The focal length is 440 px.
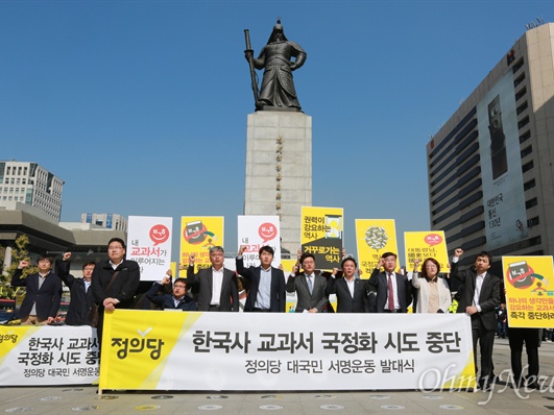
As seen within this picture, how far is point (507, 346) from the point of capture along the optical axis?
16.5 metres

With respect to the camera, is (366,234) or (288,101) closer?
(366,234)

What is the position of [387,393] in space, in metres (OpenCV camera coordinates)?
(1.47, 2.47, 5.87)

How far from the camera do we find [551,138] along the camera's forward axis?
6154 centimetres

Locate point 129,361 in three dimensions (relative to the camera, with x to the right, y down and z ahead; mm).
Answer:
(-1914, 2003, 5802)

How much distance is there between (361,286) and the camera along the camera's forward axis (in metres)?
7.15

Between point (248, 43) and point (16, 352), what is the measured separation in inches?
598

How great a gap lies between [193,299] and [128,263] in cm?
202

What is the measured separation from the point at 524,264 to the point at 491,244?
3043 inches

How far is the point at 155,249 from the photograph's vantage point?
30.6 ft

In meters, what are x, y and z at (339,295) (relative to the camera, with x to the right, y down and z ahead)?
(1.00, 1.40, 7.06)

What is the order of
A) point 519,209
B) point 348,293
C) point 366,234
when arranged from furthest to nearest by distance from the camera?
point 519,209
point 366,234
point 348,293

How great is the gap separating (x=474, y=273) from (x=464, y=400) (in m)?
2.06

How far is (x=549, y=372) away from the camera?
836 centimetres

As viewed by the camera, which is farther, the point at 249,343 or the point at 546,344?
the point at 546,344

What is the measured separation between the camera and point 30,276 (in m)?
7.56

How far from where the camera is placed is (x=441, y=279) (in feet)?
23.5

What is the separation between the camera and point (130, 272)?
20.2ft

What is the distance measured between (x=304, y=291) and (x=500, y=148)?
76685mm

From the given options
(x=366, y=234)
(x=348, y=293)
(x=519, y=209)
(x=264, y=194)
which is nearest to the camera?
(x=348, y=293)

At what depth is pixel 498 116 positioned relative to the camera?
73.9 meters

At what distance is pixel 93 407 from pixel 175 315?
1417 mm
